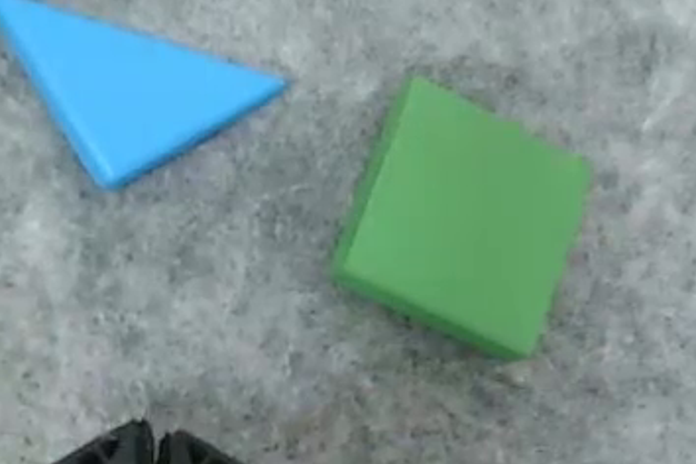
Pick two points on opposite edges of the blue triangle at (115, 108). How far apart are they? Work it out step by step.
Actual span: about 2.4 cm
Opposite edges: (94, 178), (139, 31)
Span in pixels = sqrt((139 - 94)^2 + (178 - 31)^2) = 154 px
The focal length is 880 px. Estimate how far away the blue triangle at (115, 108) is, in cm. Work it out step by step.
Depth = focal length * actual span / span in pixels = 880 * 2.4 / 154 = 13.7 cm
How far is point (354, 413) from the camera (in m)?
0.145
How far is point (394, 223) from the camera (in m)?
0.140
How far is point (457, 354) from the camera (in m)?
0.150
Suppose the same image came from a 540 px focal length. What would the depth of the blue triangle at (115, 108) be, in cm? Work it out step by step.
Depth = focal length * actual span / span in pixels = 540 * 2.4 / 154 = 8.4 cm
